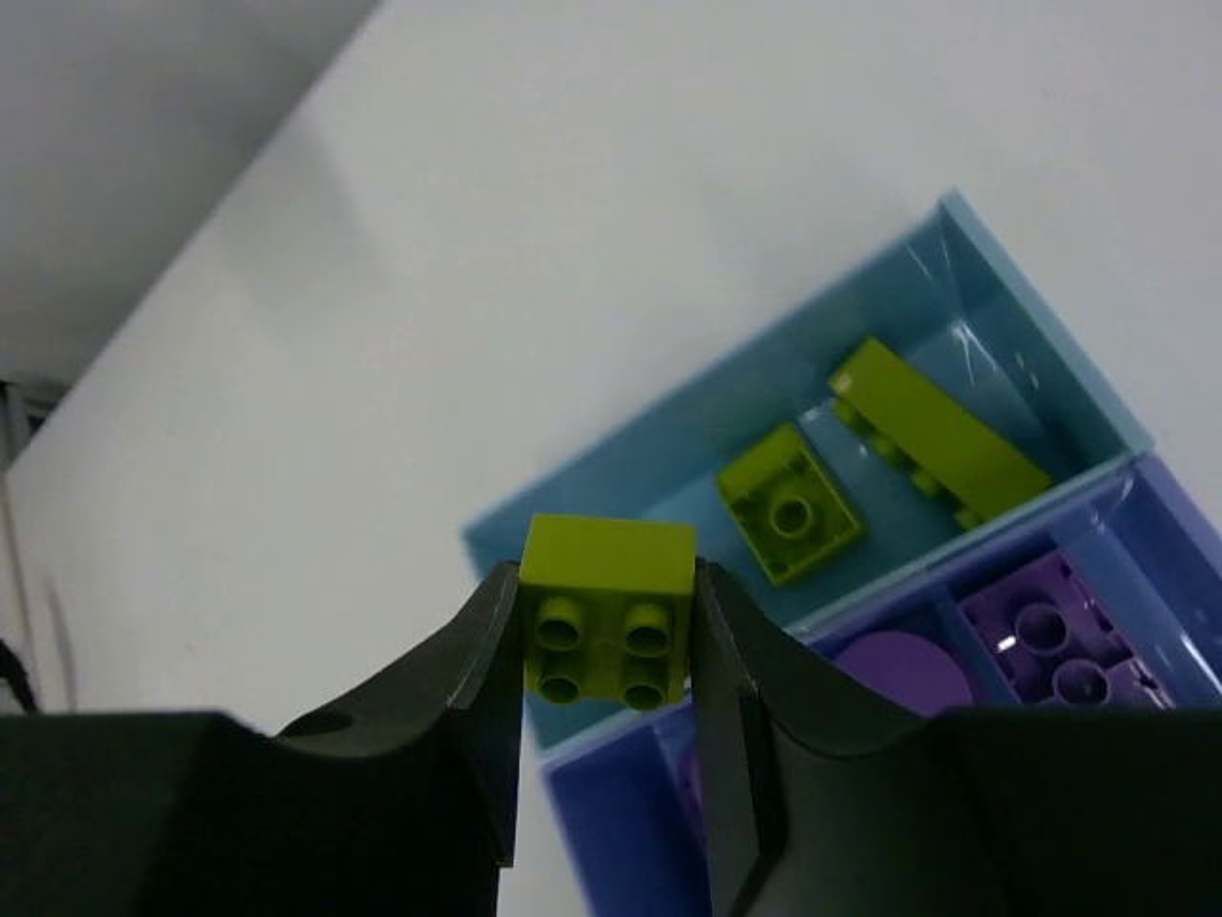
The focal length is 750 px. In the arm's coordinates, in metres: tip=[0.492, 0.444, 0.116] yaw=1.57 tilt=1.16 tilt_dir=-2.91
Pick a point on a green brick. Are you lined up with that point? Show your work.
Green brick: pixel (795, 520)
Where the gripper would land, going straight down: (611, 576)
Offset right in the image ≈ 0.013 m
Offset up in the image ≈ 0.026 m
Image right, in the arm's axes = (cos(yaw), sin(yaw)) = (cos(1.57), sin(1.57)) = (0.001, 1.000)
Image up, in the arm's axes = (-sin(yaw), cos(yaw)) = (-1.000, 0.001)
Move = offset right × image right + offset up × image up = 0.013 × (0.001, 1.000) + 0.026 × (-1.000, 0.001) = (-0.026, 0.013) m
New position = tip + move = (0.492, 0.444) + (-0.026, 0.013) = (0.466, 0.457) m
Length of the move = √((-0.026)² + 0.013²) = 0.029 m
Lined up (within 0.02 m)? 0.029 ≥ 0.02, so no
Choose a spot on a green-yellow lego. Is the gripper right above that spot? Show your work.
Green-yellow lego: pixel (604, 583)
Where the gripper would land, going straight down: (611, 576)
Offset right in the image ≈ 0.008 m
Offset up in the image ≈ -0.003 m
Image right, in the arm's axes = (cos(yaw), sin(yaw)) = (cos(1.57), sin(1.57)) = (0.001, 1.000)
Image up, in the arm's axes = (-sin(yaw), cos(yaw)) = (-1.000, 0.001)
Move = offset right × image right + offset up × image up = 0.008 × (0.001, 1.000) + (-0.003) × (-1.000, 0.001) = (0.003, 0.008) m
New position = tip + move = (0.492, 0.444) + (0.003, 0.008) = (0.495, 0.452) m
Length of the move = √(0.003² + 0.008²) = 0.009 m
Lined up (within 0.02 m)? 0.009 < 0.02, so yes
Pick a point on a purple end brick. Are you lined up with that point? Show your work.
Purple end brick: pixel (1054, 640)
Where the gripper would land, going straight down: (611, 576)
Offset right in the image ≈ 0.079 m
Offset up in the image ≈ -0.012 m
Image right, in the arm's axes = (cos(yaw), sin(yaw)) = (cos(1.57), sin(1.57)) = (0.001, 1.000)
Image up, in the arm's axes = (-sin(yaw), cos(yaw)) = (-1.000, 0.001)
Move = offset right × image right + offset up × image up = 0.079 × (0.001, 1.000) + (-0.012) × (-1.000, 0.001) = (0.012, 0.079) m
New position = tip + move = (0.492, 0.444) + (0.012, 0.079) = (0.504, 0.523) m
Length of the move = √(0.012² + 0.079²) = 0.080 m
Lined up (within 0.02 m)? 0.080 ≥ 0.02, so no
